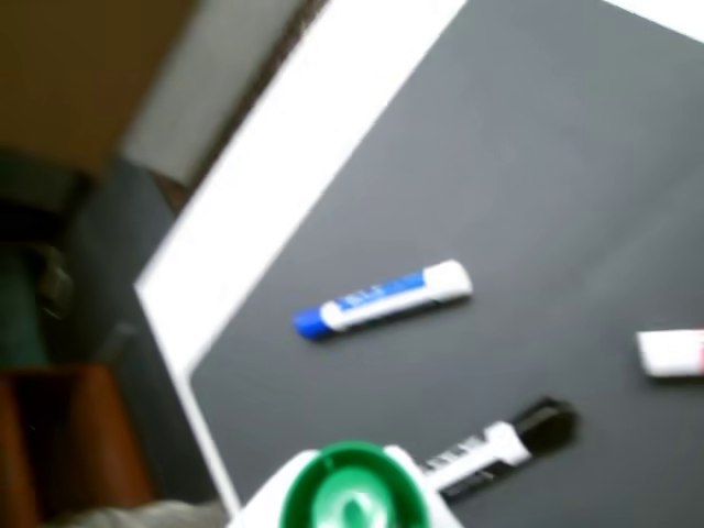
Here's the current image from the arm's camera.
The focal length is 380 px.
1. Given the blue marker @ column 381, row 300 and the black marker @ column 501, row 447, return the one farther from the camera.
blue marker
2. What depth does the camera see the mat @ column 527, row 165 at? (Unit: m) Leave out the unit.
0.214
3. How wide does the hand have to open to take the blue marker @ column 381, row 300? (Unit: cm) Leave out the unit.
2.1
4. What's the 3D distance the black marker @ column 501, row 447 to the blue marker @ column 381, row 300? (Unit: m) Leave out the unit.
0.100
